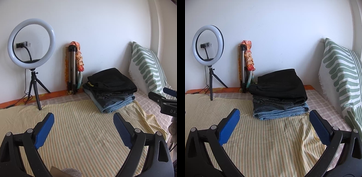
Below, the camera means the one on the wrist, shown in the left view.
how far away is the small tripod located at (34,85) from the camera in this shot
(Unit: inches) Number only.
14.9
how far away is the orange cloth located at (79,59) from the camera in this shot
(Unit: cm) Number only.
45.8
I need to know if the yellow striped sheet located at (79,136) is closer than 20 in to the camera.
yes
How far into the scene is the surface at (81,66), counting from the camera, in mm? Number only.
487
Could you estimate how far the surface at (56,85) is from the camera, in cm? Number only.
53.6
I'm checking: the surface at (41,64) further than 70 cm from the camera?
no
